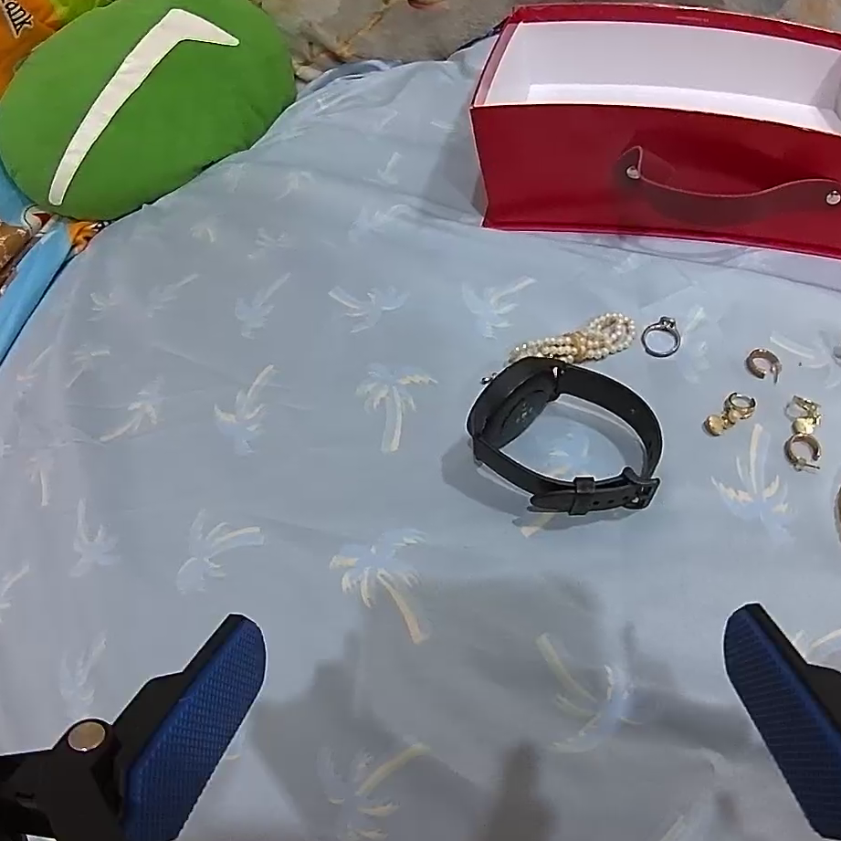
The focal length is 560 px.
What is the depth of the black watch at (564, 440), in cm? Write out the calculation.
Actual span ≈ 6.5 cm
Opposite edges: (556, 511), (573, 365)
Span in the image = sqrt((573 - 556)^2 + (511 - 365)^2) = 147 px
Depth = focal length * actual span / span in the image = 560 * 6.5 / 147 = 24.8 cm
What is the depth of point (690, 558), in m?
0.219
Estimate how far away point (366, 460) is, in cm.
26.5
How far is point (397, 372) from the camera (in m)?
0.295
